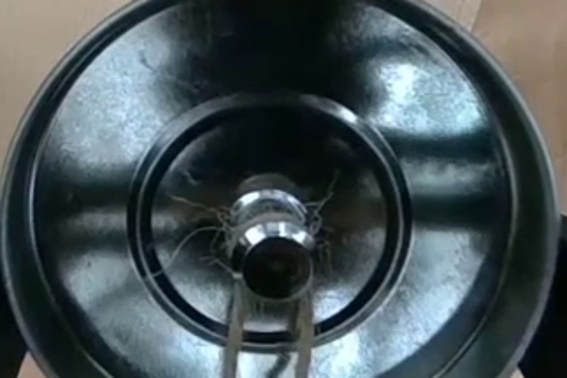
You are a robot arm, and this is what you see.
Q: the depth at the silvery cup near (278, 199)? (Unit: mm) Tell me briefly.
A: About 78 millimeters from the camera.
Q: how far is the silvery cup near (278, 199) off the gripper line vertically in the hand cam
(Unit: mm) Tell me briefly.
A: Estimate: 17 millimeters up.
